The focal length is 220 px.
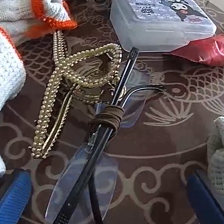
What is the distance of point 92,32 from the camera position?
19.3cm

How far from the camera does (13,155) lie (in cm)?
12.3

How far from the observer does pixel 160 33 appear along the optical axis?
0.561 ft

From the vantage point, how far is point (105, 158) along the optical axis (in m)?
0.133

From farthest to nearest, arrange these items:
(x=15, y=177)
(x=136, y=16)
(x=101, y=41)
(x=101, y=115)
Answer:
(x=101, y=41) > (x=136, y=16) > (x=101, y=115) > (x=15, y=177)

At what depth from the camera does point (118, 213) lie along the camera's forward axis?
116mm

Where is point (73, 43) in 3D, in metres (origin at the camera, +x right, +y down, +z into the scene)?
(-0.033, -0.059, 0.182)

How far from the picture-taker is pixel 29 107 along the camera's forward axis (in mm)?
142

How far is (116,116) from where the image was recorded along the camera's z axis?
0.393 ft

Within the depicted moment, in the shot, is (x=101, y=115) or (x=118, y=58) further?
(x=118, y=58)

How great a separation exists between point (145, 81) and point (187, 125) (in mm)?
47

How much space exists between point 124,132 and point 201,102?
0.237 ft

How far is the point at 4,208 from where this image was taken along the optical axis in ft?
0.256

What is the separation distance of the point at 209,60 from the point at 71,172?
135 mm

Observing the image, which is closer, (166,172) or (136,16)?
(166,172)

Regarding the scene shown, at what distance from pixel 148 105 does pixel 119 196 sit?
6.9 cm

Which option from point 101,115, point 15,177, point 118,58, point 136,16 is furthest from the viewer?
point 136,16

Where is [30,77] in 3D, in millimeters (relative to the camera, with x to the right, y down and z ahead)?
(-60, -26, 155)

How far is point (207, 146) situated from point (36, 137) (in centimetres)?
10.5

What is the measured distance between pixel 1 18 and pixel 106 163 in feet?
0.399

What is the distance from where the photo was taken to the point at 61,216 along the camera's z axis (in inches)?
3.85

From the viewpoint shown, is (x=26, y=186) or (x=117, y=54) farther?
(x=117, y=54)

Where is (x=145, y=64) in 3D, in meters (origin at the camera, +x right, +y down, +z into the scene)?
(0.028, -0.039, 0.181)
